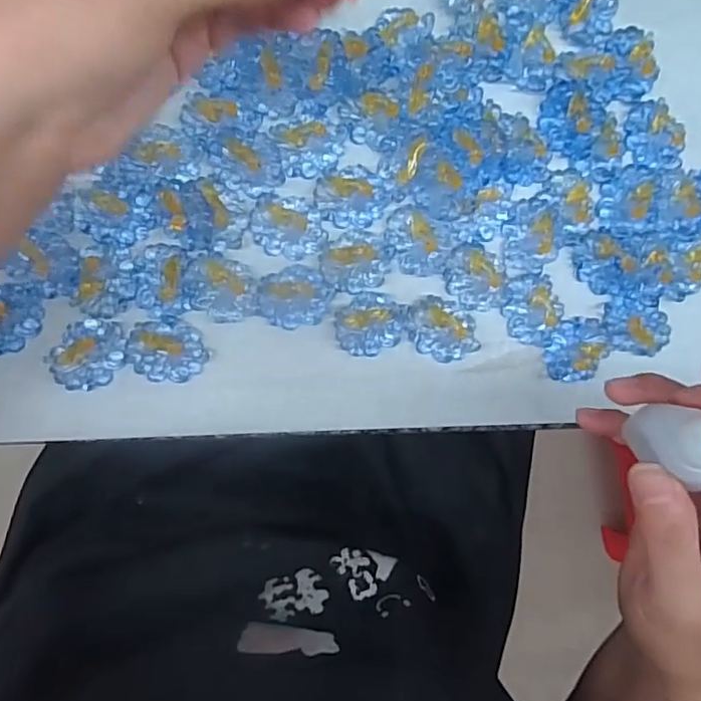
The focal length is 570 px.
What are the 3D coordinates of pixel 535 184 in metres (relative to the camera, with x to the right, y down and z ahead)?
(0.097, -0.087, 0.289)

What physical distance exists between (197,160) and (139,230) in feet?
0.147

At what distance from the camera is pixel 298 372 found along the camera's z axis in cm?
29.2

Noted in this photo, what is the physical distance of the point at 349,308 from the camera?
0.288 metres

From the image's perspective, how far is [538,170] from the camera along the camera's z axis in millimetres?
287

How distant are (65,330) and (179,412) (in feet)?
0.218

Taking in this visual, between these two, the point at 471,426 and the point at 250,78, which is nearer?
the point at 250,78

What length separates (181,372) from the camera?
28.4 centimetres

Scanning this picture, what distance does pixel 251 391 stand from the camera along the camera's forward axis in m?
0.290

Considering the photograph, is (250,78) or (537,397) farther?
(537,397)

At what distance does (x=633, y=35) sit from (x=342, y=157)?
0.163 metres

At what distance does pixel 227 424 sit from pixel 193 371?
0.032 m

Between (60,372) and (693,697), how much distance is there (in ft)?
1.007

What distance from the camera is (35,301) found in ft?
0.909

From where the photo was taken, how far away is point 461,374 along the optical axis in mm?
296

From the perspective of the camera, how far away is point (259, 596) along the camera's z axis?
0.956 feet

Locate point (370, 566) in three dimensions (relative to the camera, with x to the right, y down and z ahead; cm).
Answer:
(1.0, 11.2, 29.8)

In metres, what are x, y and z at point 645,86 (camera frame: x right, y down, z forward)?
(0.156, -0.140, 0.288)

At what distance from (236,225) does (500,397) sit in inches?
6.39

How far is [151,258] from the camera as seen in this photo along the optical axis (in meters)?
0.277
